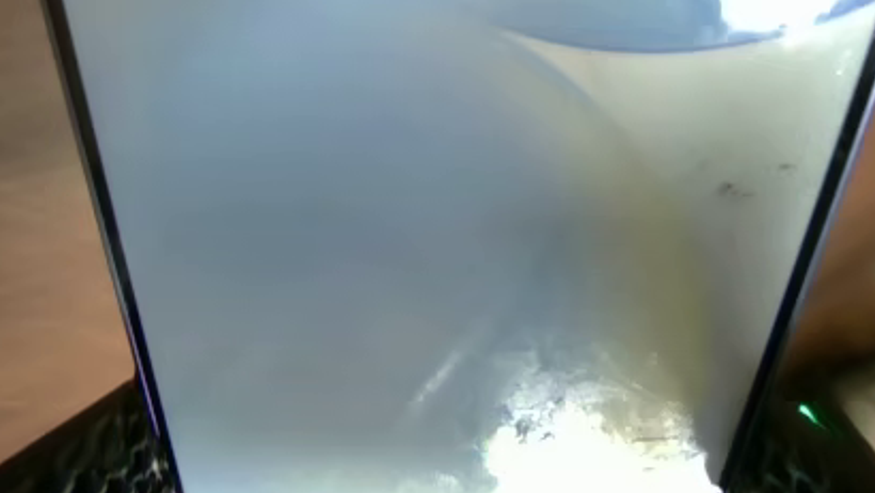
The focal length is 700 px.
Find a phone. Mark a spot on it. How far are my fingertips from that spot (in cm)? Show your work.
Where the fingertips would meet: pixel (450, 417), depth ≈ 9.5 cm
Phone: pixel (476, 24), depth ≈ 6.0 cm
Forward = object depth - fingertip depth = 6.0 - 9.5 = -3.5 cm
Right of the fingertips ≈ 0.3 cm
Down from the fingertips ≈ -4.6 cm
Distance = √(forward² + right² + down²) = √((-3.5)² + 0.3² + (-4.6)²) = 5.8 cm
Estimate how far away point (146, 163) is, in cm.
6.9
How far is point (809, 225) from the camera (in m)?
0.069
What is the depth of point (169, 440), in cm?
8.9
